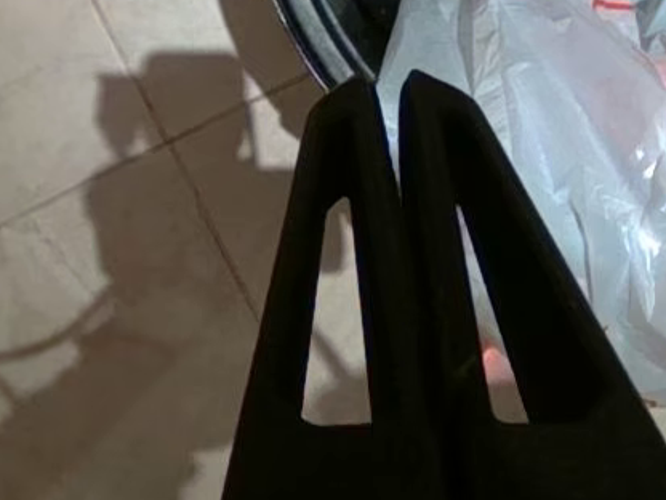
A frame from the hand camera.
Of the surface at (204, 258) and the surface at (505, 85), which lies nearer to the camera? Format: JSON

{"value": "surface at (505, 85)"}

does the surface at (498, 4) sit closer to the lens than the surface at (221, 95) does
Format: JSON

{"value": true}

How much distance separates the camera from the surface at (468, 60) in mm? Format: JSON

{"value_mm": 317}

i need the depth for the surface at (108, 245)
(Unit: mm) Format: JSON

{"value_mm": 583}

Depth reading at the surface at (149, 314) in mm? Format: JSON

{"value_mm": 592}

